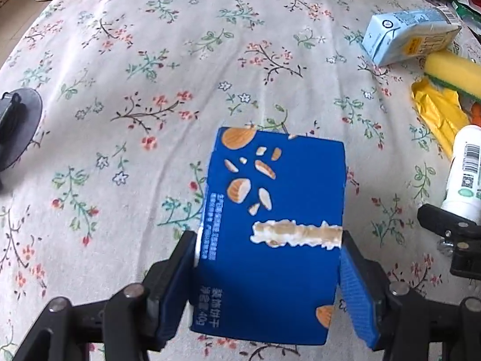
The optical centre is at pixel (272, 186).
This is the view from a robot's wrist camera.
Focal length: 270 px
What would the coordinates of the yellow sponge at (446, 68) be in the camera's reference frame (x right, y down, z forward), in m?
(0.202, -0.111, 0.240)
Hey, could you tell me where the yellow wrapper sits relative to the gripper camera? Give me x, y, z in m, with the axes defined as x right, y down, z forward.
(0.175, -0.060, 0.229)
